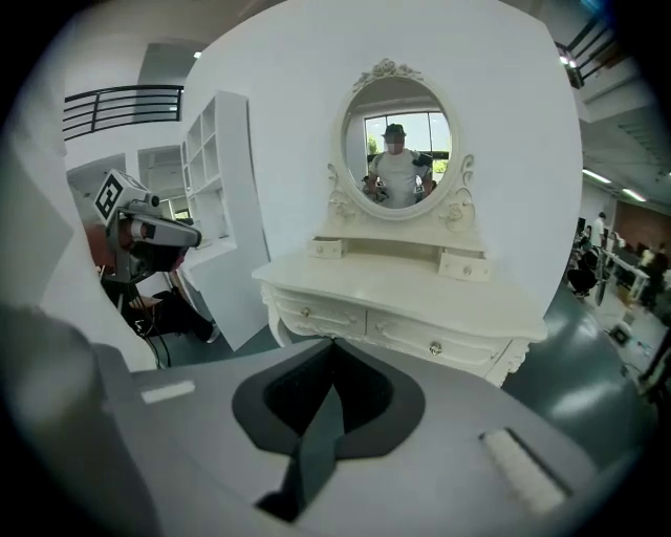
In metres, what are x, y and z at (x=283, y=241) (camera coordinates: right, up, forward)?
(-0.392, 0.186, 1.148)

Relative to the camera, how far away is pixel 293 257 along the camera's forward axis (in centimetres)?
75.4

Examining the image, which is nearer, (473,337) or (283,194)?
(473,337)

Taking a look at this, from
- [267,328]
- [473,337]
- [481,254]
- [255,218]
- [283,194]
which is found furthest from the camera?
[267,328]

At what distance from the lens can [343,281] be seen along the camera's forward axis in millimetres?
528

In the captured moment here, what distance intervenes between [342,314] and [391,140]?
76.3 cm

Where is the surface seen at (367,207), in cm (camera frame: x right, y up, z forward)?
(14.6, 27.5, 69.9)

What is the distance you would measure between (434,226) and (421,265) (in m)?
0.195

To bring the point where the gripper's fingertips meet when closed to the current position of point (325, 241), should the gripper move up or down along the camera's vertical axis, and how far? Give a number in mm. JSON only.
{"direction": "up", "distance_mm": 162}

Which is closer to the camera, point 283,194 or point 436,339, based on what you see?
point 436,339

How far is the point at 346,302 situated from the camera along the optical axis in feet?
1.560

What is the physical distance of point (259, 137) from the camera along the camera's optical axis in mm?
885

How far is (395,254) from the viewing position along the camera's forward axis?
68.7 cm

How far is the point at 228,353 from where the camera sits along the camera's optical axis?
1087mm

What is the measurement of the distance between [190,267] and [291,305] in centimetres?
81.4

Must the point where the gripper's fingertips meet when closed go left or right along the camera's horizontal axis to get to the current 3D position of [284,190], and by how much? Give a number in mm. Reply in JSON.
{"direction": "left", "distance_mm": 329}

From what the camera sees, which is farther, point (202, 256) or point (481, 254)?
point (202, 256)

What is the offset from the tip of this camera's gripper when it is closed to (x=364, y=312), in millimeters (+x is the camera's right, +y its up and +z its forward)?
(93, -85, 359)

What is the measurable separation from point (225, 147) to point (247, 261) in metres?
0.867

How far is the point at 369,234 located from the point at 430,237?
256mm

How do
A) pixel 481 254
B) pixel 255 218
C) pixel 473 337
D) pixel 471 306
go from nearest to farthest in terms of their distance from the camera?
1. pixel 473 337
2. pixel 471 306
3. pixel 481 254
4. pixel 255 218

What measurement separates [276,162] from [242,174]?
1.007ft

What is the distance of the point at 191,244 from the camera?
0.172 m

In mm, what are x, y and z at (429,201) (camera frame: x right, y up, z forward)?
(383, 266, 570)

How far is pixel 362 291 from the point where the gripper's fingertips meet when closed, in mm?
377

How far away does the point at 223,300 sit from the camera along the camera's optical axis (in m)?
1.020

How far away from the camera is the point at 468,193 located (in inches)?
19.12
